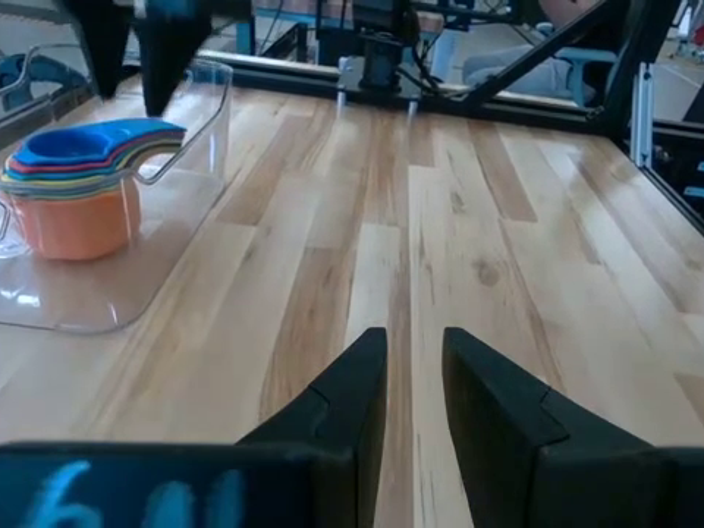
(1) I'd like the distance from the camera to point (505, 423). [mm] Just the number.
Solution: 67
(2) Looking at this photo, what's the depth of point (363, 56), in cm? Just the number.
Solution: 74.7
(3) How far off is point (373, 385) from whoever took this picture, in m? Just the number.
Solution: 0.076
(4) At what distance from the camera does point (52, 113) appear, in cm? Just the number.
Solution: 56.0
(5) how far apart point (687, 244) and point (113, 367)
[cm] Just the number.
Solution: 52.7
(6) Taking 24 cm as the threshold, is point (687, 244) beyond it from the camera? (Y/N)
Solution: Y.
